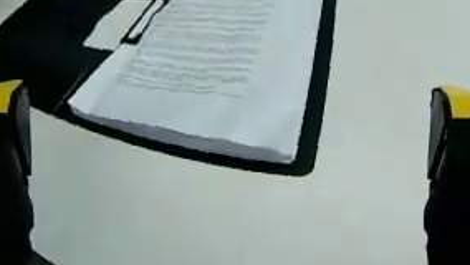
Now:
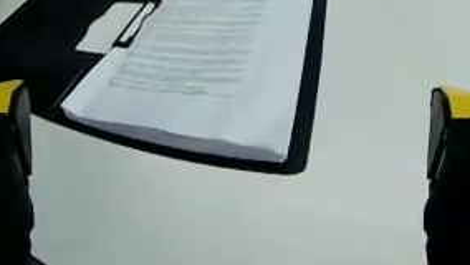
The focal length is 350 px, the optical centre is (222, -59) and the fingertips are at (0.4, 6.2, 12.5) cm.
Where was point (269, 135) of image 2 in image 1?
[277, 136]
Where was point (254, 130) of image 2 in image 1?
[262, 130]
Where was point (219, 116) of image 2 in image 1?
[227, 116]
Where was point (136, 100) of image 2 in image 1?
[144, 98]
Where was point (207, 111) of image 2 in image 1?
[215, 111]
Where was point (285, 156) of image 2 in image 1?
[293, 157]
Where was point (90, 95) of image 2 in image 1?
[97, 92]
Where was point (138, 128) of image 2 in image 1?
[145, 126]
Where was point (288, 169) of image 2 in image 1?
[296, 170]
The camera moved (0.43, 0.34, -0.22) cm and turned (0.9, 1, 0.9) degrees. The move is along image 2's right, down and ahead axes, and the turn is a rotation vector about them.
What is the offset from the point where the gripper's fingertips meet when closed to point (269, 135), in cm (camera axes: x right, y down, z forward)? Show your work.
Same point in image 1: (277, 136)
Lens distortion: too large to triangulate
Depth: about 23.1 cm
Right of the camera: about 3.5 cm
Down from the camera: about 14.6 cm
From the fingertips = (right, down, depth) - fingertips = (3.5, 14.6, 23.1) - (0.4, 6.2, 12.5) = (3.1, 8.4, 10.6) cm
Is that point where the fingertips would close? no
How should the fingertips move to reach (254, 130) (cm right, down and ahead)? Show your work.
Same point in image 1: (262, 130)
Lens distortion: too large to triangulate
Depth: about 23.9 cm
Right of the camera: about 2.4 cm
Down from the camera: about 14.5 cm
From the fingertips = (right, down, depth) - fingertips = (2.4, 14.5, 23.9) - (0.4, 6.2, 12.5) = (2.0, 8.3, 11.4) cm
Is that point where the fingertips would close? no
